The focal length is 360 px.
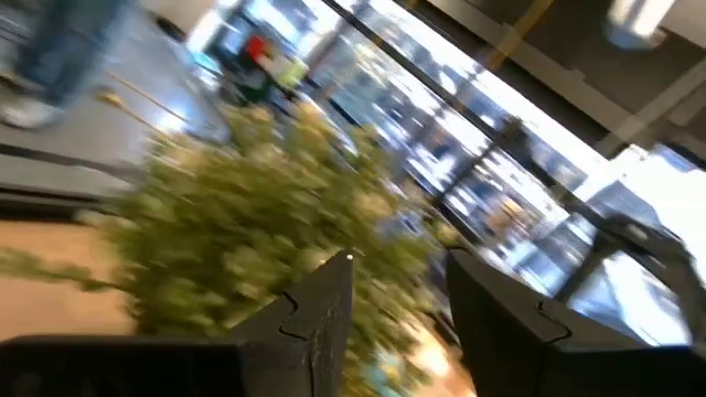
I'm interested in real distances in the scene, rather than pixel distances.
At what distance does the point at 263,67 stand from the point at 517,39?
2.294 m

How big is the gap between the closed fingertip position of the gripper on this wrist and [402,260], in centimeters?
7.3

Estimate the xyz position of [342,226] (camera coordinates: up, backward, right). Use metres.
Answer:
(-0.012, -0.172, -0.007)

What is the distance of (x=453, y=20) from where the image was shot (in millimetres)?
3432

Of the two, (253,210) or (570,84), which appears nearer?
(253,210)

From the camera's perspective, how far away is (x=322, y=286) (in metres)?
0.078

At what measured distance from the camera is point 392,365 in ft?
0.603

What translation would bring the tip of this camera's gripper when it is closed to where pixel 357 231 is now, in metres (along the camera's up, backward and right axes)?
(0.005, -0.066, -0.009)

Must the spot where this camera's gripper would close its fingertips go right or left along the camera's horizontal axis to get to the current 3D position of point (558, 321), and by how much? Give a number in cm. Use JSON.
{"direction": "right", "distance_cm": 2.5}

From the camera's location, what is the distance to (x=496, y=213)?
1571mm

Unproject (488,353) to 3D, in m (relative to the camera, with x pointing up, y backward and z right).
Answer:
(-0.031, -0.072, 0.027)

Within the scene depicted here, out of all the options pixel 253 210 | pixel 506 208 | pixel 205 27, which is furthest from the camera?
pixel 205 27

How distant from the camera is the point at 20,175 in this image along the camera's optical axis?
1457mm

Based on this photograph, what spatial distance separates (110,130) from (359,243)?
2.533 meters

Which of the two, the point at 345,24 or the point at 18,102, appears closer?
the point at 18,102

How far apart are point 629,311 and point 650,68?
6.518 feet

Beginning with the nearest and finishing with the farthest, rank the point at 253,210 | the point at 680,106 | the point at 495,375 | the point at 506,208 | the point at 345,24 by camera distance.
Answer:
the point at 495,375, the point at 253,210, the point at 506,208, the point at 680,106, the point at 345,24

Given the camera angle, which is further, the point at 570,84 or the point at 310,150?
the point at 570,84

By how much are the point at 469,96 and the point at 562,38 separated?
0.896 m

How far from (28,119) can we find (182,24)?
342.5cm

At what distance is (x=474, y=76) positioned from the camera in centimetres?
335.7

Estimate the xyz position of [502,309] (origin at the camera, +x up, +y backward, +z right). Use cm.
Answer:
(-2.0, -6.7, 2.7)

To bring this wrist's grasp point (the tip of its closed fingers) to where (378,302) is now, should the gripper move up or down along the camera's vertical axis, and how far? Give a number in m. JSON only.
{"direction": "down", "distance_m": 0.026}

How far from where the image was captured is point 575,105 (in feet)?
9.957

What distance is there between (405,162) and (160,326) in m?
3.455

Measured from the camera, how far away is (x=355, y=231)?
17.6 cm

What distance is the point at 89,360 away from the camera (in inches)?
1.36
